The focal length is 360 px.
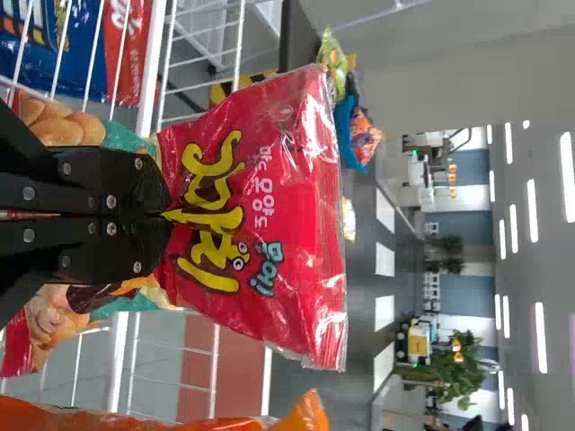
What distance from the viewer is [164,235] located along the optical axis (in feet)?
0.535

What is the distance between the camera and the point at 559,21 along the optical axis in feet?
4.120

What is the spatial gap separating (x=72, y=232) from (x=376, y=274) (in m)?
6.028

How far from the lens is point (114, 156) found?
0.434 feet

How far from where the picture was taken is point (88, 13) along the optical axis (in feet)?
0.997

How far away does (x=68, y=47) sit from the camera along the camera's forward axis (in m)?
0.299

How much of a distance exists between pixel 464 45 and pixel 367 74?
395 millimetres

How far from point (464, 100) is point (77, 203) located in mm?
1952

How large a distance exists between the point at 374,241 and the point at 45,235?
19.222 feet

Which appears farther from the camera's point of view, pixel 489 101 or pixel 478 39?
pixel 489 101

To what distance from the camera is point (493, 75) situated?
1545 millimetres

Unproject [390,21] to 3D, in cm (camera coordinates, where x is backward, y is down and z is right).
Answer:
(-153.6, -84.0, 43.2)

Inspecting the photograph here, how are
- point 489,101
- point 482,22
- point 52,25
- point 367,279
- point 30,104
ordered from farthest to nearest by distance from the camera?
point 367,279 > point 489,101 > point 482,22 > point 52,25 > point 30,104

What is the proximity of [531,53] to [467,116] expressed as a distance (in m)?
0.513

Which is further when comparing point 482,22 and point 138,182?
point 482,22

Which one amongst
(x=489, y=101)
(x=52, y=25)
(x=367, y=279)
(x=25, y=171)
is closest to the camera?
(x=25, y=171)

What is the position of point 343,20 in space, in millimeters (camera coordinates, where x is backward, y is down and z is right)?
(-1604, -884, 237)

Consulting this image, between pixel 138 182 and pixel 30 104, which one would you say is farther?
pixel 30 104

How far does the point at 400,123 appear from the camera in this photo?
201.0cm

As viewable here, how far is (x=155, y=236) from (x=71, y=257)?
0.045 metres

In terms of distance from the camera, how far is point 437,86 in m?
1.650

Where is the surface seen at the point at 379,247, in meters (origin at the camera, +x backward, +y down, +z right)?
(-6.065, 0.583, 1.505)

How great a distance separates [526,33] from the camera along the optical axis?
4.256 feet
